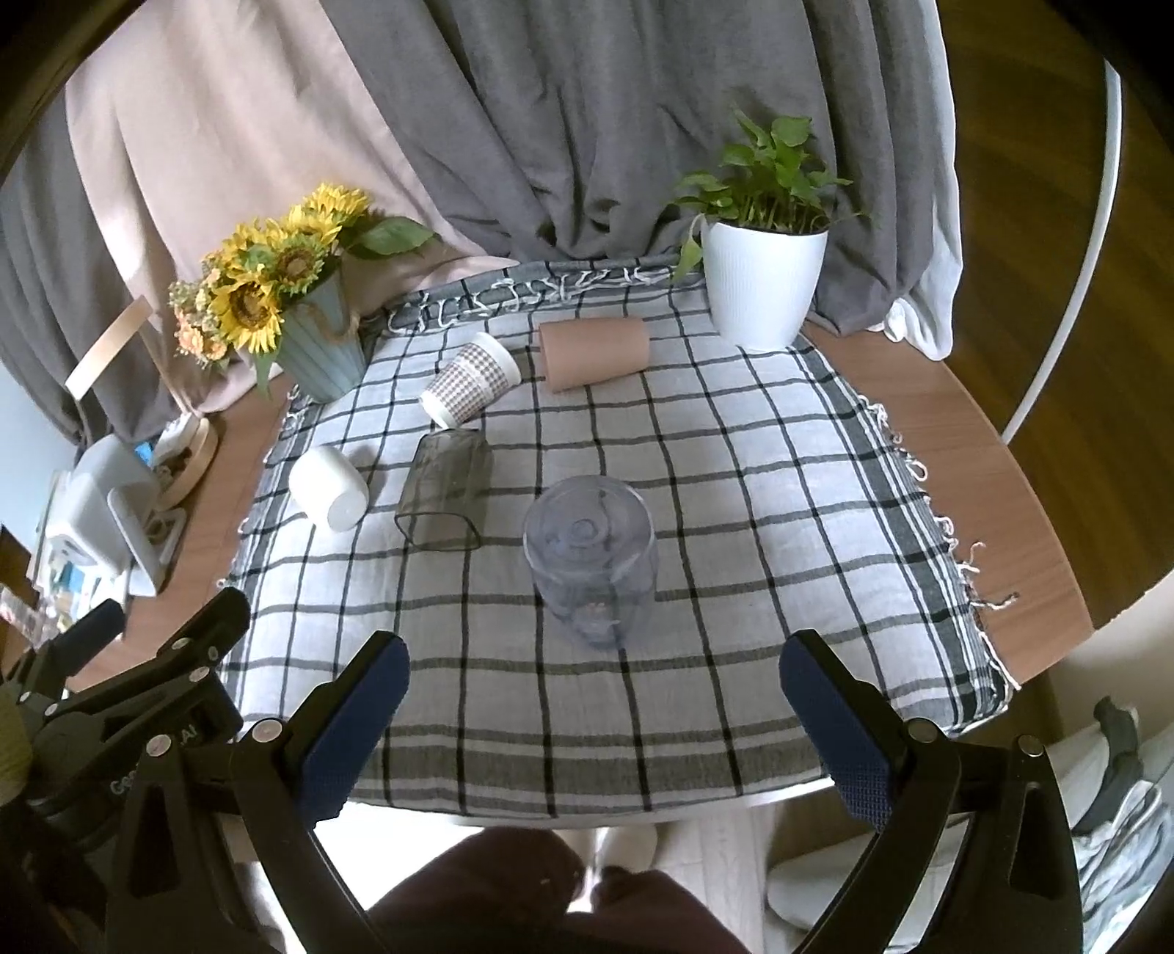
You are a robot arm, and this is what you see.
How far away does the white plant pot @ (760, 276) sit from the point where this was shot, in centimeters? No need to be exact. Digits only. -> 39
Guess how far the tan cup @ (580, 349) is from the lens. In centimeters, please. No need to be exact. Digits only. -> 42
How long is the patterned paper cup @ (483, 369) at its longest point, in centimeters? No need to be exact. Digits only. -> 10
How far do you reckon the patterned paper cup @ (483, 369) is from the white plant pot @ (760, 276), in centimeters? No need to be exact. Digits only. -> 30
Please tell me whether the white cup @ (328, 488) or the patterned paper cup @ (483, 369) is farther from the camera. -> patterned paper cup
